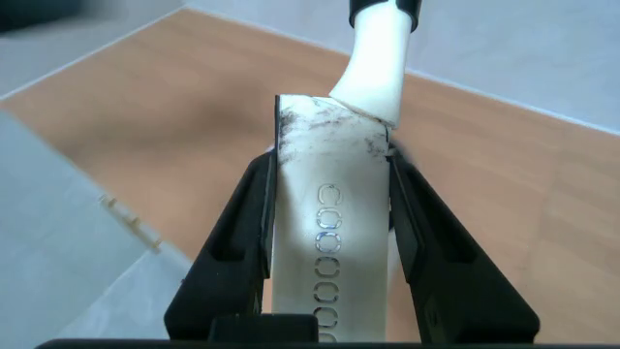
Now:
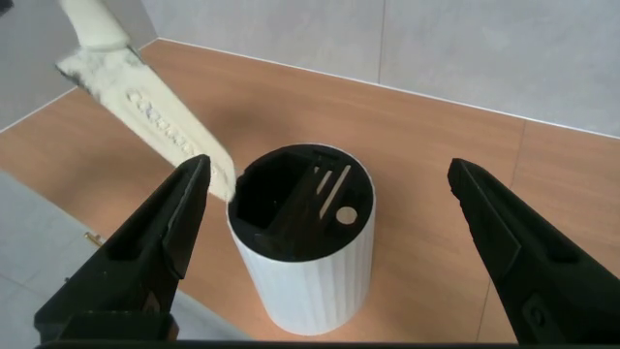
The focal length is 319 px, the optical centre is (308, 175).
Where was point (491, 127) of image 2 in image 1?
[532, 126]
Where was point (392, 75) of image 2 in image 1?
[430, 62]
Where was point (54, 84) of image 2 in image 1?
[79, 44]
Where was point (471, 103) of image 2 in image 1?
[512, 99]
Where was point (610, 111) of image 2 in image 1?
out of view
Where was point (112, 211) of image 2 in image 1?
[129, 177]
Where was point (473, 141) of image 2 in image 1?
[511, 139]
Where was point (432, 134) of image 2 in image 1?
[467, 128]
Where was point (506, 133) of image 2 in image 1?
[548, 134]
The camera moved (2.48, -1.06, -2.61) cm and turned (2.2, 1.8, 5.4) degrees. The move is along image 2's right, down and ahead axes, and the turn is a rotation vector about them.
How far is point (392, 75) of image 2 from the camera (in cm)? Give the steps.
Match in image 1: (430, 62)
Lens distortion: small
Corrected for the turn = (430, 62) rotated by (-2.2, -1.8, -5.4) degrees = (407, 67)
Shift in x = 407 - 392 = 15 px
Pixels from centre = 407 - 308 = 99 px
Depth = (focal length · move right - pixels from centre · move ahead) / shift = (319 · 2.48 - 99 · (-2.61)) / 15 = (791.12 - (-258.39)) / 15 = 1049.51 / 15 = 70.0 cm
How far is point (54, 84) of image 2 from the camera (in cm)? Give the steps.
Match in image 1: (79, 44)
Lens distortion: small
Corrected for the turn = (79, 44) rotated by (-2.2, -1.8, -5.4) degrees = (56, 78)
Shift in y = 78 - 84 = -6 px, too small to triangulate
Depth ≈ 85.3 cm
